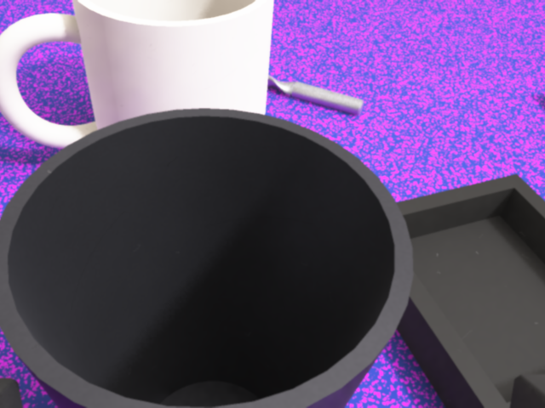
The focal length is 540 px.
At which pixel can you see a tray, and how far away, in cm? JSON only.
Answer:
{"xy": [505, 296], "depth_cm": 21.3}

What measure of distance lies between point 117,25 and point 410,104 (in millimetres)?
183

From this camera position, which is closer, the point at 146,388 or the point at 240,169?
the point at 240,169

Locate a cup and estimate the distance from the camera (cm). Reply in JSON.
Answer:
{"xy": [200, 266], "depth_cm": 14.4}

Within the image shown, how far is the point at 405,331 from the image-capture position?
196mm

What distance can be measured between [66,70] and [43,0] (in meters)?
0.097

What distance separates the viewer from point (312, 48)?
1.140 feet

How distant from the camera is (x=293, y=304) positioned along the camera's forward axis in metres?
0.140

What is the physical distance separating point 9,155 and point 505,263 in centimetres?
22.7

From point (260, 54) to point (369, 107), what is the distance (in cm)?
11.4

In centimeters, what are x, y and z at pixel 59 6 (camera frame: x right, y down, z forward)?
(-14.5, -13.5, 36.6)

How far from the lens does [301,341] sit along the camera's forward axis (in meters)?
0.142

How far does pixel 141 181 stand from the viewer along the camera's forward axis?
0.395 feet

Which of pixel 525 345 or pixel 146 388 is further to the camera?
pixel 525 345

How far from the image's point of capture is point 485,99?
0.318 m

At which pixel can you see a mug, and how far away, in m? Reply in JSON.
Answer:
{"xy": [143, 59], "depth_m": 0.185}

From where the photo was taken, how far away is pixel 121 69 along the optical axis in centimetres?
19.0

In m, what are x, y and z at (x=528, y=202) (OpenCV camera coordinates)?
(0.105, -0.001, 0.227)

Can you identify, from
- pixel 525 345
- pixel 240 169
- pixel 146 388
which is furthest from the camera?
pixel 525 345

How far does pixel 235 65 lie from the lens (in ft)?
0.644
